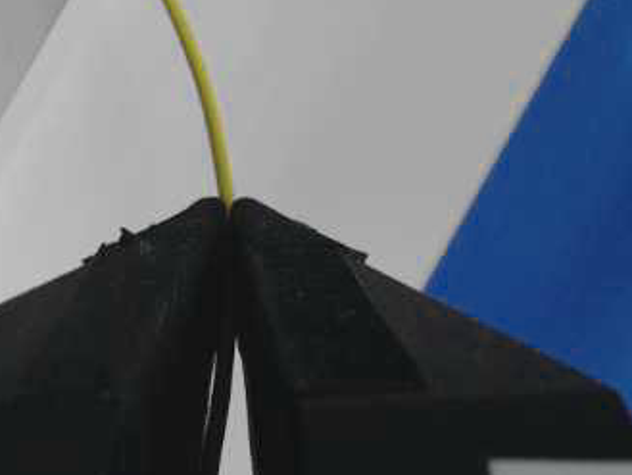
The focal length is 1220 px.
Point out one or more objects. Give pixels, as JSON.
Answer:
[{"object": "thin yellow solder", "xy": [181, 22]}]

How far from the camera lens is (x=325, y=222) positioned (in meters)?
0.226

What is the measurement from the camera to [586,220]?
9.70 inches

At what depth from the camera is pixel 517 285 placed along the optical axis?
24.4 cm

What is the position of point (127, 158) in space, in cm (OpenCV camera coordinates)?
(-3.3, -1.4, 21.2)

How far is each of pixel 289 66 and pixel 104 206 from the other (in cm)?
4.1

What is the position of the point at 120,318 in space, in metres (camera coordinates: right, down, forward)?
(-0.016, 0.007, 0.098)

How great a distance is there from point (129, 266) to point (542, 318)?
0.145 meters

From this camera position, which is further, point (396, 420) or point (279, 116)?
point (279, 116)

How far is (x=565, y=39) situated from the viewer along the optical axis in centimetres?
23.7

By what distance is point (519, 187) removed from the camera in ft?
0.788

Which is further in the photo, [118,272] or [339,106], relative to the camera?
[339,106]

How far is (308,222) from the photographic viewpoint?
0.225 metres

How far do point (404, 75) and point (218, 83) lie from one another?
35mm

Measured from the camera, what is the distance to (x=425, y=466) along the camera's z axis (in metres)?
0.073

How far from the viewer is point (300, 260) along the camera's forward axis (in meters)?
0.124

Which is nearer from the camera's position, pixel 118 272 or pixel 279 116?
pixel 118 272

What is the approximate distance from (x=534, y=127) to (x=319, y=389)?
162 millimetres
